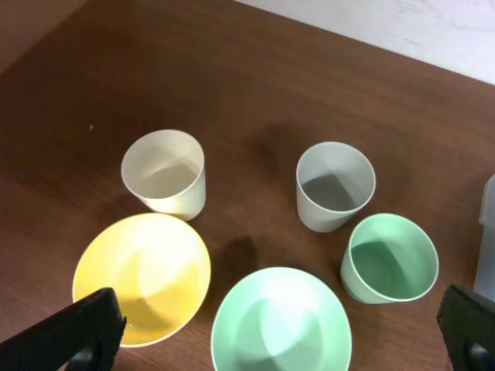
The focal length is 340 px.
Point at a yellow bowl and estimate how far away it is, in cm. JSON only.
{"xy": [144, 259], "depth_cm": 35.3}
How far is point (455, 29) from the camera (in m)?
0.476
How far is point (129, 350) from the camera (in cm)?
31.6
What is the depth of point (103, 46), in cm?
50.9
